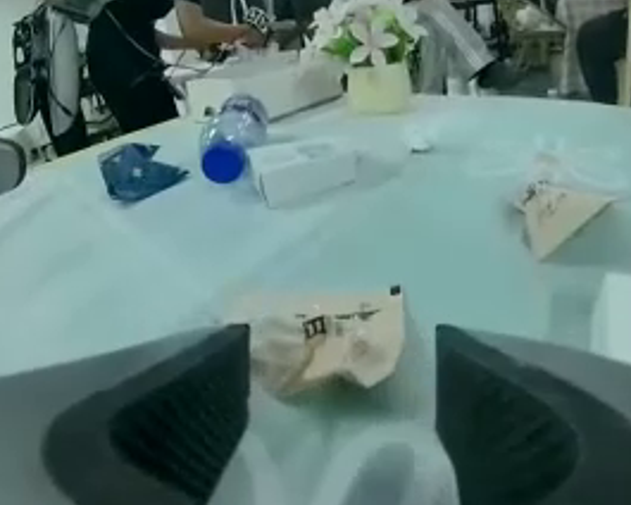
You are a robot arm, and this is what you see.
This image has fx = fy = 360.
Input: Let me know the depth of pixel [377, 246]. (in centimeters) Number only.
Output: 24
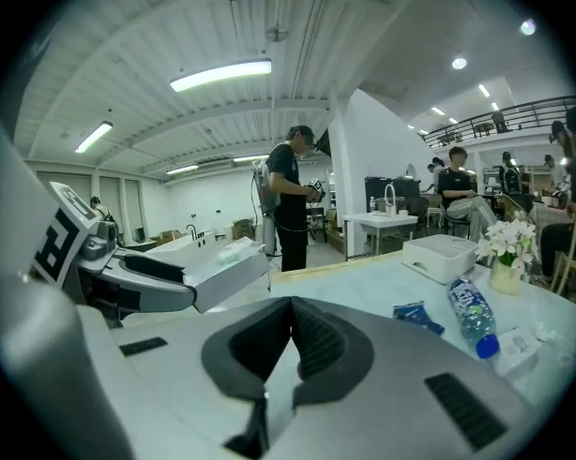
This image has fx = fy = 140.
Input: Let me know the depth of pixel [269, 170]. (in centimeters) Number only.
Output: 93
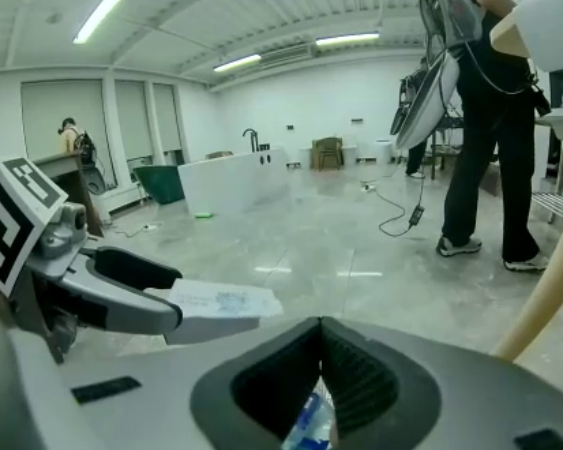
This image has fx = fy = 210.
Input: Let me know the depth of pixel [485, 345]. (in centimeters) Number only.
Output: 39
